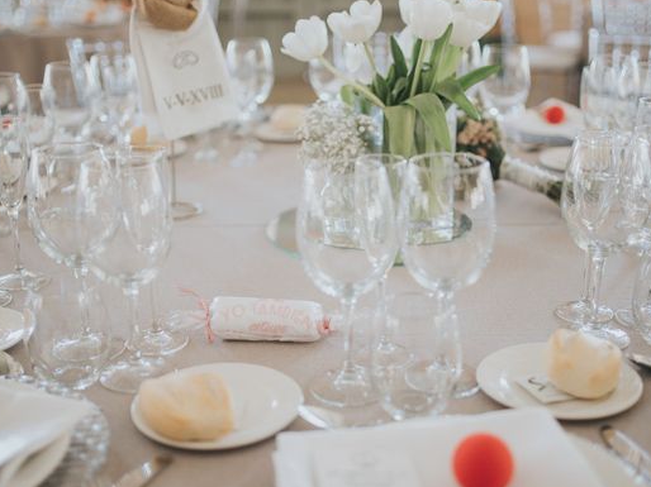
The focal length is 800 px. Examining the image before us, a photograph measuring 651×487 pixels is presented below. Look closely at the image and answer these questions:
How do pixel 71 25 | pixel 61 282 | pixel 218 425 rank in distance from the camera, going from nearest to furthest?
pixel 218 425 < pixel 61 282 < pixel 71 25

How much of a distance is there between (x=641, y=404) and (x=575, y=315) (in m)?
0.28

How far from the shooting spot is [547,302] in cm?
129

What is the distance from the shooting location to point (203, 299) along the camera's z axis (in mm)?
1327

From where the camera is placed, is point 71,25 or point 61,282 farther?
point 71,25

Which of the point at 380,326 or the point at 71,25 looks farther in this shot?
the point at 71,25

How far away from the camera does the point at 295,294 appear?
134 centimetres

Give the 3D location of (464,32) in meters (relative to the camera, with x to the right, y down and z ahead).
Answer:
(0.24, -0.37, 1.40)

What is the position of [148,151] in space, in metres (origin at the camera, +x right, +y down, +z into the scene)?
(-0.32, -0.17, 1.46)

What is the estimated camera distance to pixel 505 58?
7.15ft

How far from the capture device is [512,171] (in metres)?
1.86

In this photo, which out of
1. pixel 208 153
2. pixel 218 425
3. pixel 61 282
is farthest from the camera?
pixel 208 153

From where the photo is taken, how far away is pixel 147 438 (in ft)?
3.02

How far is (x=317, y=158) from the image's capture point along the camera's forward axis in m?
1.52

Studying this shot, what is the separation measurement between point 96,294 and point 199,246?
393 millimetres

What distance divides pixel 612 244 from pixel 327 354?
454 millimetres

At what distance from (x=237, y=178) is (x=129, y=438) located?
1193 mm

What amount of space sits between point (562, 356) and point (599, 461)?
177 mm

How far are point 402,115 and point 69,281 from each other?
2.11ft

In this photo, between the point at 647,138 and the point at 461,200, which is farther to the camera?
the point at 647,138

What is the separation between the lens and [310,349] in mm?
1138

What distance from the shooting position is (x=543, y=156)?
6.79 feet

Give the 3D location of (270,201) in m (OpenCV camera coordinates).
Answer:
(-0.13, -0.10, 1.86)
